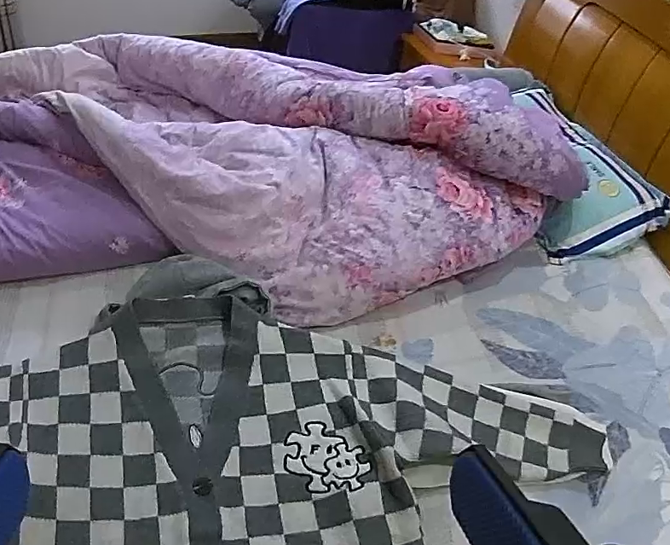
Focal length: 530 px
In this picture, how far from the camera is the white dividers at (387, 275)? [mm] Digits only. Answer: Not in the image.
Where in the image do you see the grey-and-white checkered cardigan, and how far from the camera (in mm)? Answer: (203, 533), 571 millimetres
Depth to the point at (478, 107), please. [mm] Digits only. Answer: 946
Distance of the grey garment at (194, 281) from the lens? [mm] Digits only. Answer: 839
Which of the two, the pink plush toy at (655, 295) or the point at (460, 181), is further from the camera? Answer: Can't see any pink plush toy.
